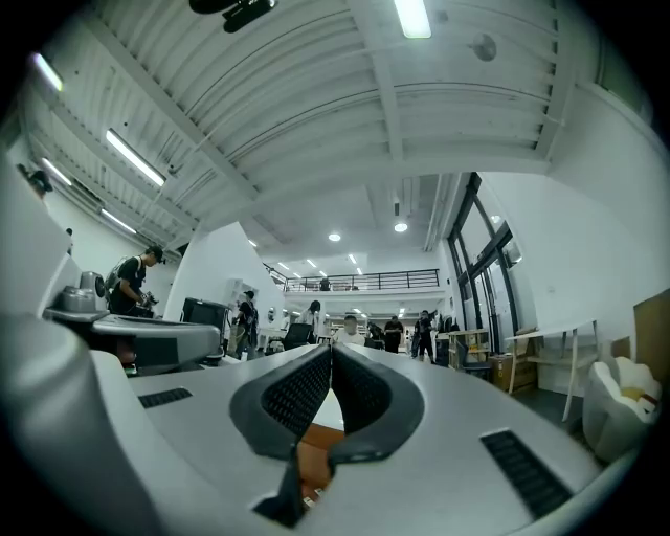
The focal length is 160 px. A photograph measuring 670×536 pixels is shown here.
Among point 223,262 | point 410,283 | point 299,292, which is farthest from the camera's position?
point 299,292

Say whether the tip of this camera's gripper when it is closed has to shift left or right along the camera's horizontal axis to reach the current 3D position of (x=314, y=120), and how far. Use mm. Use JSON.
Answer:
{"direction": "left", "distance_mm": 181}

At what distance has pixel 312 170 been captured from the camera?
163.0 cm

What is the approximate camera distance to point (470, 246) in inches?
150.88

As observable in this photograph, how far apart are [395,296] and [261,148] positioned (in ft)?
19.609

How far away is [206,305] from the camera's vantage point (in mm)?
2158

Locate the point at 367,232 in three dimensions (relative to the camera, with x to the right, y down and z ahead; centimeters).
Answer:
(142.7, -141.7, 666.3)

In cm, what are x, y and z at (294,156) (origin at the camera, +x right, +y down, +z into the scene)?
(-44.2, -120.2, 151.1)

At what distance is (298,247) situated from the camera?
768.5 cm

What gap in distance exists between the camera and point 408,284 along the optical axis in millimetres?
5743

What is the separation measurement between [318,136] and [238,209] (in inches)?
59.30

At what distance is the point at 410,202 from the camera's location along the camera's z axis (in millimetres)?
4832

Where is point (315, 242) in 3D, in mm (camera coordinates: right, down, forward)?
(-932, -1131, 7551)

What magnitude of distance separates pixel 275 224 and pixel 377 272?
4.990 meters

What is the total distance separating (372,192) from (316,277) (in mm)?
4433

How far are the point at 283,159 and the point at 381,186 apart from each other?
3.996 metres

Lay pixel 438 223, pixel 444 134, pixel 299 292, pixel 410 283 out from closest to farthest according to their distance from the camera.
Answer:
pixel 444 134, pixel 438 223, pixel 410 283, pixel 299 292

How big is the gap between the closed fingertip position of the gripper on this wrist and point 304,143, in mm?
1850

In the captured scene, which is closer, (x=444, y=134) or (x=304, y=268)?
(x=444, y=134)

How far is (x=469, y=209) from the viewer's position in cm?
358.1

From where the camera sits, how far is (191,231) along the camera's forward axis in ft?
8.651

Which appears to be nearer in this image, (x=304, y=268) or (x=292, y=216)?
(x=292, y=216)

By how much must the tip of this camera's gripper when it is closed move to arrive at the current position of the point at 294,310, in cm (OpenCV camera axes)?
(-184.4, 200.8, 690.7)

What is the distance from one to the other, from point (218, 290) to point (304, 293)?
13.059 ft

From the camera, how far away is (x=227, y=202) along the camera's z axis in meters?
2.155

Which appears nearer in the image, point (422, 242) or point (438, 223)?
point (438, 223)

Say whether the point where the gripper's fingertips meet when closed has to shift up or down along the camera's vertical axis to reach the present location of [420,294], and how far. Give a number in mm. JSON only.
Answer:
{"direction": "down", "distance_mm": 1050}
